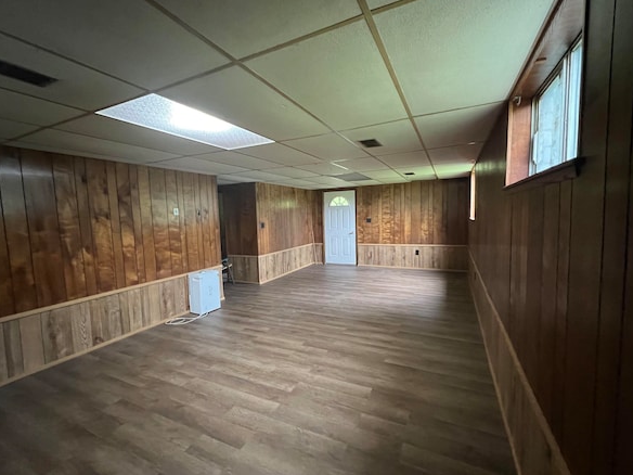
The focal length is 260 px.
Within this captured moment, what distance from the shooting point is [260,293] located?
539cm

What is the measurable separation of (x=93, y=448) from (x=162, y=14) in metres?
2.56

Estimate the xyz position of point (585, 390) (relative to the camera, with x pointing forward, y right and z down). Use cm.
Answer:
(80, 82, 46)

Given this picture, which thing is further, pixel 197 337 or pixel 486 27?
pixel 197 337

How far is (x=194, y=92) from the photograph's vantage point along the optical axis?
1.58 metres

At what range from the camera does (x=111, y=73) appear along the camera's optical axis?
134cm

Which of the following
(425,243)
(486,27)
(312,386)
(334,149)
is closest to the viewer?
(486,27)

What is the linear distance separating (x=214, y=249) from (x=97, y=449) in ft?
11.1

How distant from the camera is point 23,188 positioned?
8.83 feet

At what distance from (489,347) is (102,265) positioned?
4552 millimetres

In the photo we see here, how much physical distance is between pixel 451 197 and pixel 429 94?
5.67 m

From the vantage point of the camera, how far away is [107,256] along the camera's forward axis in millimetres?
3400

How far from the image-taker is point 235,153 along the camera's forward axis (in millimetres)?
3130

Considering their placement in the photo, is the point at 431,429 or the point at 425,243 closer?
the point at 431,429

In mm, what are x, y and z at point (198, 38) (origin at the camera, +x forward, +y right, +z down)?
(1111, -498, -843)

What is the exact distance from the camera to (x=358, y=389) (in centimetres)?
229

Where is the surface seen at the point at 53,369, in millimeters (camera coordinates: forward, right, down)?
(2838, -2789, 1396)

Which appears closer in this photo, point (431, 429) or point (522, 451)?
point (522, 451)

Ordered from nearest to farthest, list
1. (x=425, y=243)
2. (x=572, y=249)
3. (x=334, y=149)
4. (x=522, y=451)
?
(x=572, y=249), (x=522, y=451), (x=334, y=149), (x=425, y=243)

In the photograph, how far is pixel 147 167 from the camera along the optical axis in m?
3.78

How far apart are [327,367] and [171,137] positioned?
2.67 meters

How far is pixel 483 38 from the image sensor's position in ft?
3.85

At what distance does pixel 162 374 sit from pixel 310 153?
2860mm
